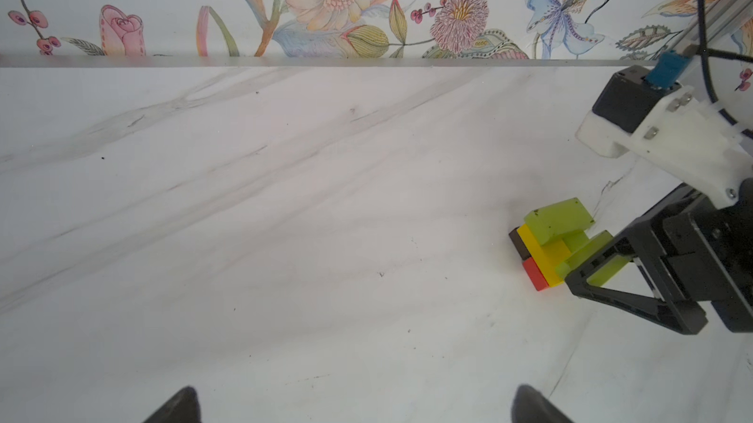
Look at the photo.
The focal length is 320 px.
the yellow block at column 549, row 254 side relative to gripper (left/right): Right
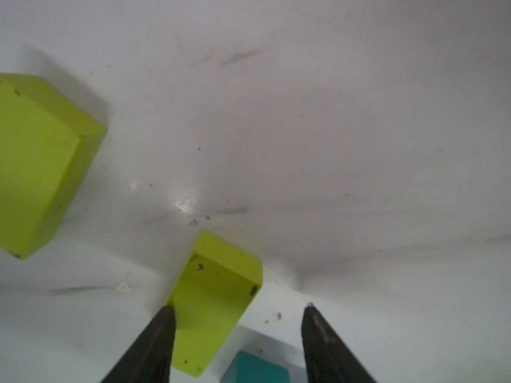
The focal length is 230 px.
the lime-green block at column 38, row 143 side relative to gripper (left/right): Left
